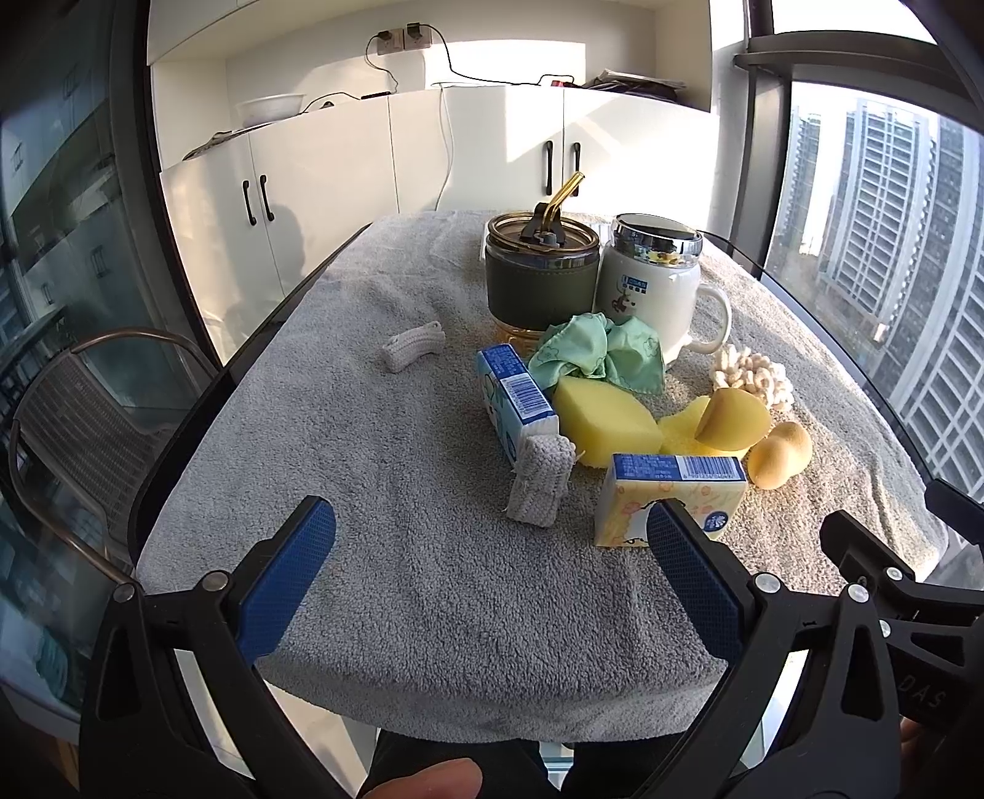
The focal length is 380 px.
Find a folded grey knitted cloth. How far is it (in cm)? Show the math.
Position in the image: (540, 480)
Edge pixels: (515, 473), (567, 485)
Size in the image = sqrt((567 - 515)**2 + (485 - 473)**2) = 53 px
Physical size ~ 2.8 cm
Depth = focal length * physical size / size in the image = 380 * 2.8 / 53 = 20.1 cm
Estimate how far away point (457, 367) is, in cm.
30.9
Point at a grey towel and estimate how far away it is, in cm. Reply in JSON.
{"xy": [369, 492], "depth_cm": 22.4}
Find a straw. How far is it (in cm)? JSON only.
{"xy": [559, 201], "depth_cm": 25.3}
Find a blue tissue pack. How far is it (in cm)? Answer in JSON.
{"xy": [514, 397], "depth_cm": 21.0}
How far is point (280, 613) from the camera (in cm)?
6.8
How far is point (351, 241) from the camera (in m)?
0.63
